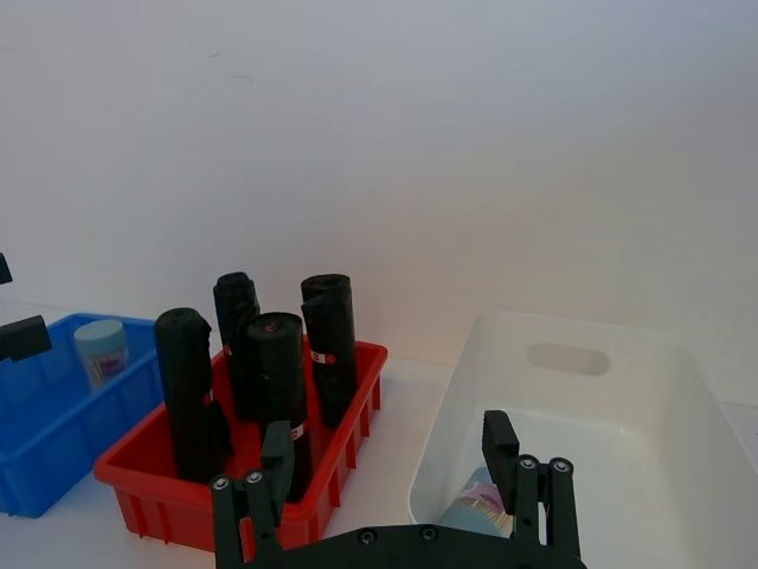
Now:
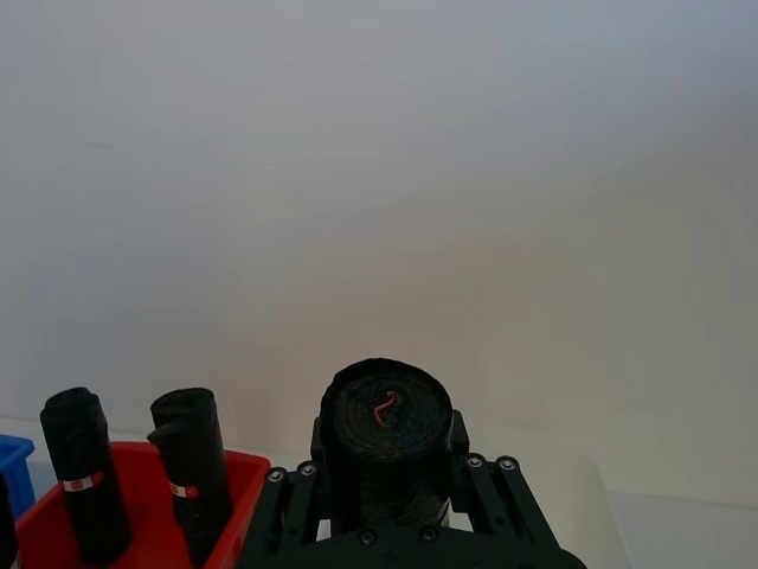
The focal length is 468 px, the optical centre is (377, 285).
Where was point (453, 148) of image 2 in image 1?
[562, 68]
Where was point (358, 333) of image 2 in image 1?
[462, 245]
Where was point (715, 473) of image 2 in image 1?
out of view
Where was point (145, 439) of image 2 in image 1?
hidden
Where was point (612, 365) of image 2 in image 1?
[705, 275]
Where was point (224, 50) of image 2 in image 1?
out of view
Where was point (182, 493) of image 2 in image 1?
[322, 360]
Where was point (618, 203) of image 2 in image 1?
[723, 115]
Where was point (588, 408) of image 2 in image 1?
[677, 317]
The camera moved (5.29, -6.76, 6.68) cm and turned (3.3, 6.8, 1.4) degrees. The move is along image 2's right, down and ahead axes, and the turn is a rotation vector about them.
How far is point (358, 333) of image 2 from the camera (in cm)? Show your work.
Match in image 1: (462, 245)
Lens distortion: small
With the camera's turn undone = (462, 245) rotated by (-3.3, -6.8, -1.4) degrees = (405, 271)
Shift in y = 271 - 333 = -62 px
Pixels from centre = 271 - 285 = -14 px
Depth = (focal length * move down - pixels from centre * move ahead) / shift = (468 * (-6.76) - (-14) * 6.68) / (-62) = (-3163.68 - (-93.52)) / (-62) = -3070.16 / (-62) = 49.5 cm
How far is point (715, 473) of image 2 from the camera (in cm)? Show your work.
Match in image 1: out of view, so can't triangulate
Depth by eye: about 47.6 cm
